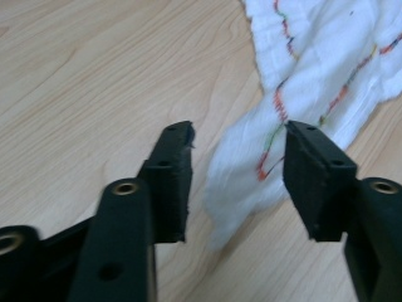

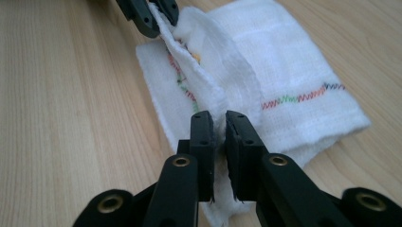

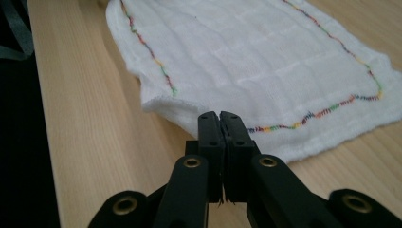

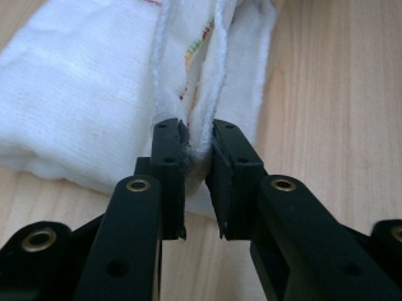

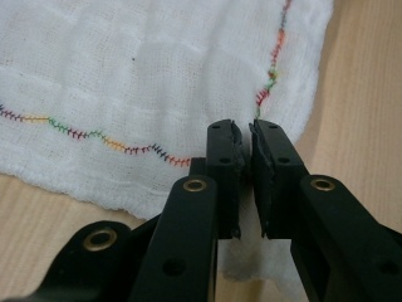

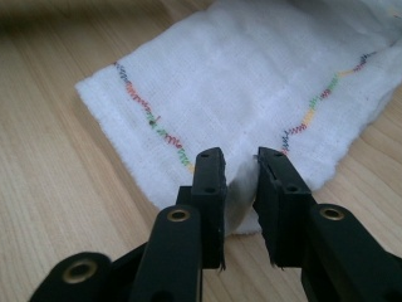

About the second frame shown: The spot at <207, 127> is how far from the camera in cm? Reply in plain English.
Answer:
About 8.7 centimeters.
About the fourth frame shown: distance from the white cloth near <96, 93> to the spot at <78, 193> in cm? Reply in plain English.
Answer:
About 5.0 centimeters apart.
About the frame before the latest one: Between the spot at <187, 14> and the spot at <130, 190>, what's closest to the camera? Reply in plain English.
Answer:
The spot at <130, 190>, by the look of it.
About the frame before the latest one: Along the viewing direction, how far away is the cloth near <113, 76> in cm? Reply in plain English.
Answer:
I'd say 15.2 centimeters.
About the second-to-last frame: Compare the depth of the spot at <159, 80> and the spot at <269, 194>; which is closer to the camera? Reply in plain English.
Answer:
The spot at <269, 194>, it seems.
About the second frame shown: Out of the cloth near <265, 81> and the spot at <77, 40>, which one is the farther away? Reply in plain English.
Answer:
The spot at <77, 40> is deeper.
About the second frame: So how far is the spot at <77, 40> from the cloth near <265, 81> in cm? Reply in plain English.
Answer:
Roughly 17.4 centimeters in a straight line.
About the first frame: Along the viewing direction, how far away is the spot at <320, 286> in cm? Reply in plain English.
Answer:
Looks like 12.3 centimeters.
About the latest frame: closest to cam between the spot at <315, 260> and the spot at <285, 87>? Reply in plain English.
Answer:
The spot at <315, 260> is nearer.
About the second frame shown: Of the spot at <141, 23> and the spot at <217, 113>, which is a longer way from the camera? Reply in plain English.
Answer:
The spot at <141, 23> lies farther out.
